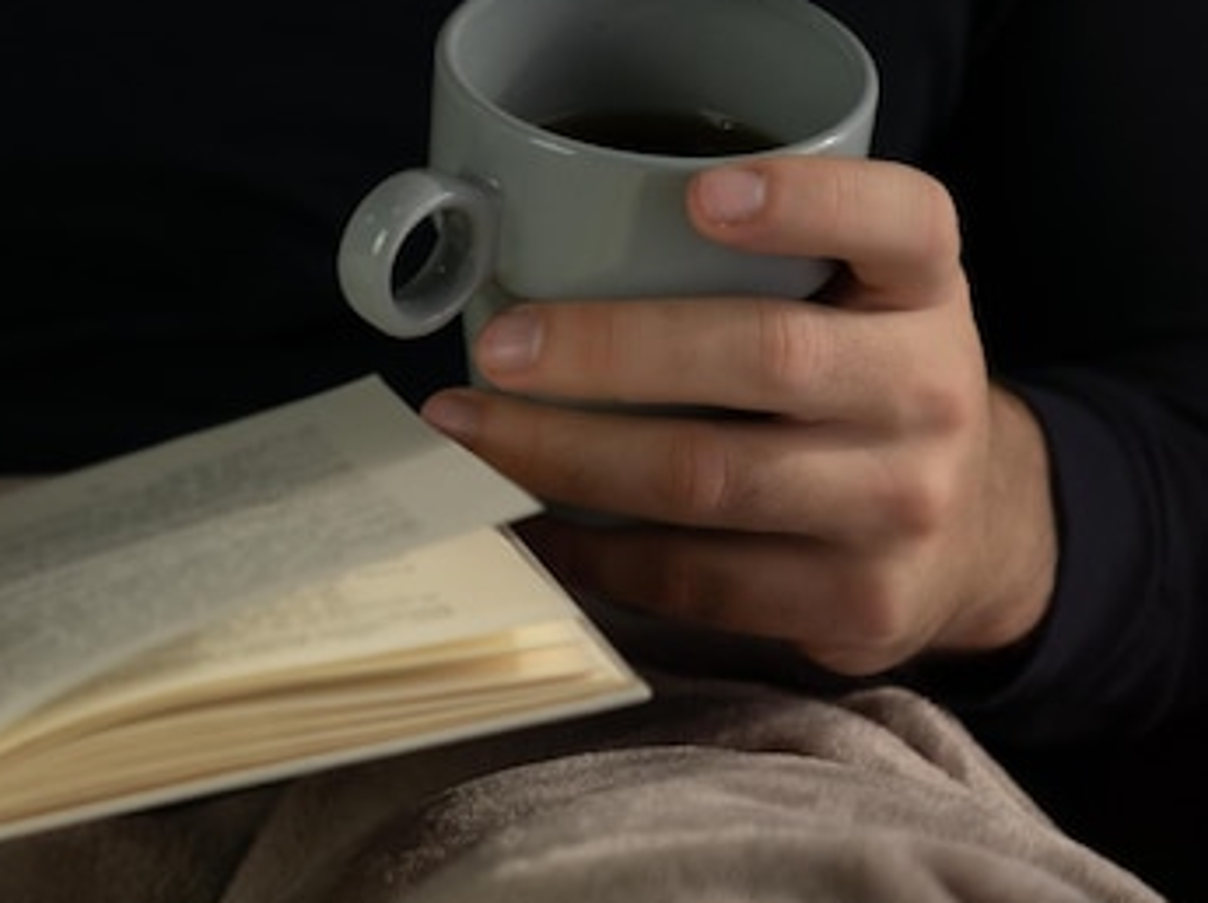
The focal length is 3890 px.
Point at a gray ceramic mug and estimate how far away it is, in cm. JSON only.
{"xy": [600, 145], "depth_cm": 72.5}
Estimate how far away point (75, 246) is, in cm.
86.8
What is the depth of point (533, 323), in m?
0.68
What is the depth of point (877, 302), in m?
0.70
